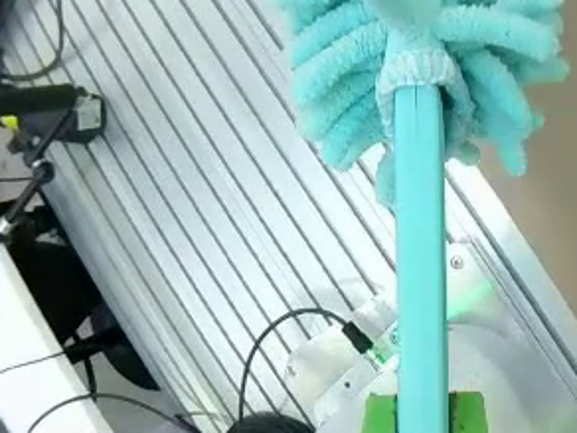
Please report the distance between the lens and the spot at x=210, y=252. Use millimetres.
That's 719 mm.
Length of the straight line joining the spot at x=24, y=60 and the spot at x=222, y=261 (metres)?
approx 0.366 m
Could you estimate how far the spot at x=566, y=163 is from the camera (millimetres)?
Around 377 mm.
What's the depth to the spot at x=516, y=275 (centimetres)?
The depth is 54.8 cm.
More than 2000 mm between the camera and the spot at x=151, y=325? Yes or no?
No.
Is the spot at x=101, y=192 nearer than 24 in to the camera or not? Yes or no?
No.
